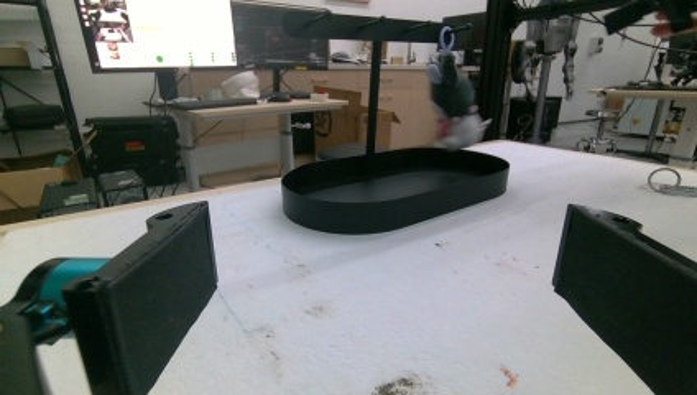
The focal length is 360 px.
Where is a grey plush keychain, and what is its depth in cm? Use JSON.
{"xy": [461, 124], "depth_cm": 47.3}
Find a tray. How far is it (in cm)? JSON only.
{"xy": [369, 193], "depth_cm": 42.4}
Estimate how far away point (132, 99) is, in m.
2.566
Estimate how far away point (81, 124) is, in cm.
246.2
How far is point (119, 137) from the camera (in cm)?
225.8
